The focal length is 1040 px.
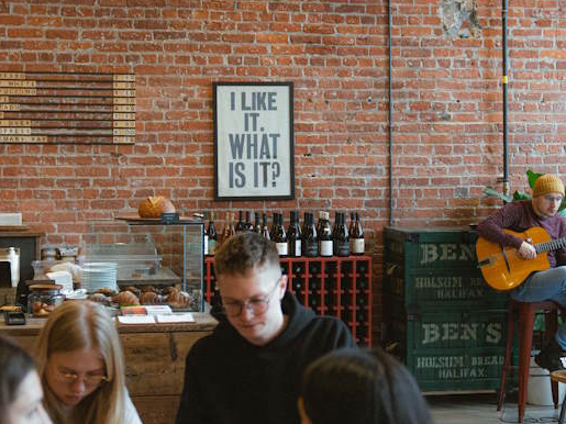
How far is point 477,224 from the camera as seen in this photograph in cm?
735

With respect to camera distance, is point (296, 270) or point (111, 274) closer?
point (111, 274)

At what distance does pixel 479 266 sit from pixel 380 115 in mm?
1423

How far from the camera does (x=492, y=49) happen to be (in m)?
7.93

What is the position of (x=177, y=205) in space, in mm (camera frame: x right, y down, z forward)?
(-764, -47, 7671)

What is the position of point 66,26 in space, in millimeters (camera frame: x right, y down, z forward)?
(-1549, -1333, 7564)

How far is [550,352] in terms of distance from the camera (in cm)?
710

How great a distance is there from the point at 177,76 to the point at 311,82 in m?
0.99

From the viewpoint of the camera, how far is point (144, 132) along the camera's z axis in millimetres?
7648

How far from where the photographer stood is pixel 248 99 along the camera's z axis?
772cm

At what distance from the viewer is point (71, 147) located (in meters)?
7.60

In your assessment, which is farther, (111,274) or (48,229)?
(48,229)

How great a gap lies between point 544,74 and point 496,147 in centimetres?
71

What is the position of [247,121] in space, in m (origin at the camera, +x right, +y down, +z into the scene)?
(-0.26, -0.67, 7.71)

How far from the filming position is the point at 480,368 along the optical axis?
7.43m

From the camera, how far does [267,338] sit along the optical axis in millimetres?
3010

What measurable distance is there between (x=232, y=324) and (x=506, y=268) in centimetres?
440

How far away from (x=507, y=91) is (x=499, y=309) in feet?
5.66

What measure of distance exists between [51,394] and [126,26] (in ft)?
16.7

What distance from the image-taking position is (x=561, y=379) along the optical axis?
18.6ft
